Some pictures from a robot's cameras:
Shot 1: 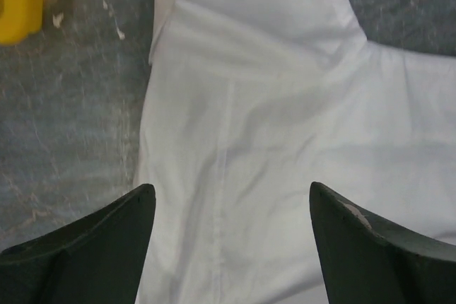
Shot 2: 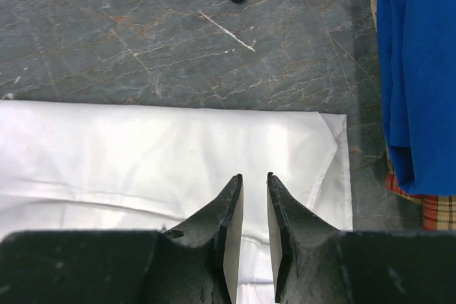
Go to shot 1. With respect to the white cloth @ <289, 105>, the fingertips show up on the left side of the frame.
